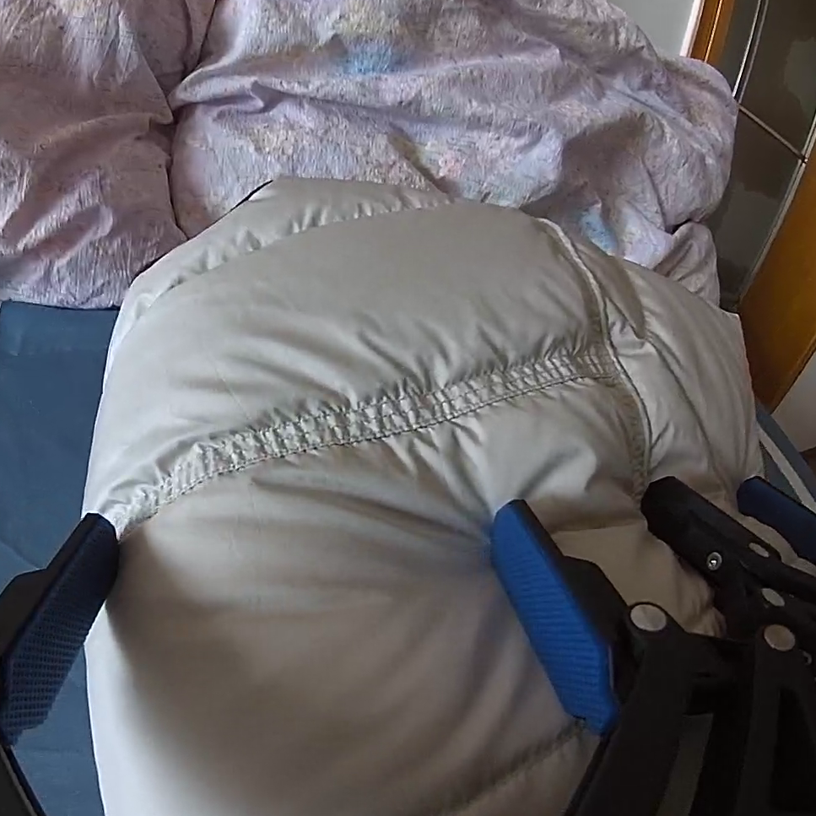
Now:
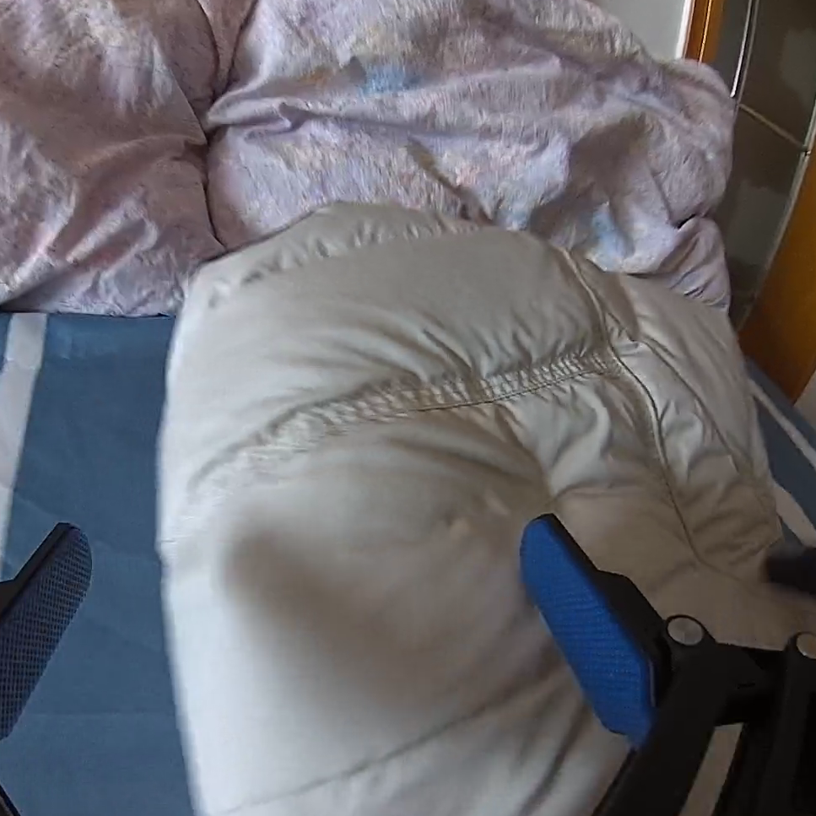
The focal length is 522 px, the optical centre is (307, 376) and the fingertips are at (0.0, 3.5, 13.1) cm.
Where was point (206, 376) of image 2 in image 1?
[134, 383]
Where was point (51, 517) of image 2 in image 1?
out of view
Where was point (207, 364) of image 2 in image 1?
[136, 369]
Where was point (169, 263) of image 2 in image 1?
[125, 252]
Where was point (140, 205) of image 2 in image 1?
[95, 189]
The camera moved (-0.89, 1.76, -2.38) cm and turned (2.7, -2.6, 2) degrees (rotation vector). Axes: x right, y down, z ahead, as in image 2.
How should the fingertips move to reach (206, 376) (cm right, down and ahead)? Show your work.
Same point in image 1: (134, 383)
Lens distortion: small
Without the rotation = (134, 383) rotated by (-2.7, 2.6, -2) degrees = (160, 413)
Shift in x = 160 − 206 = -46 px
Pixels from centre = 160 − 307 = -147 px
Depth = (focal length × move right − pixels from centre × move ahead) ÷ shift = (522 × (-0.89) − (-147) × (-2.38)) ÷ (-46) = (-464.58 − 349.86) ÷ (-46) = -814.44 ÷ (-46) = 17.7 cm
Right of the camera = (x − centre x) × depth ÷ focal length = (206 − 307) × 17.7 ÷ 522 = -3.4 cm
Down from the camera = (y − centre y) × depth ÷ focal length = (376 − 376) × 17.7 ÷ 522 = 0.0 cm
From the fingertips = (right, down, depth) − fingertips = (-3.4, 0.0, 17.7) − (0.0, 3.5, 13.1) = (-3.4, -3.5, 4.6) cm
Would the fingertips close on that exact spot? no
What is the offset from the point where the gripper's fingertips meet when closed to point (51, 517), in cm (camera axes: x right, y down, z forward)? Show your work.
Same point in image 1: out of view, so can't triangulate
Estimated depth ≈ 22.8 cm
Right of the camera ≈ -12.7 cm
Down from the camera ≈ 7.0 cm
From the fingertips = (right, down, depth) − fingertips = (-12.7, 7.0, 22.8) − (0.0, 3.5, 13.1) = (-12.7, 3.5, 9.7) cm
Would the fingertips close on that exact spot? no
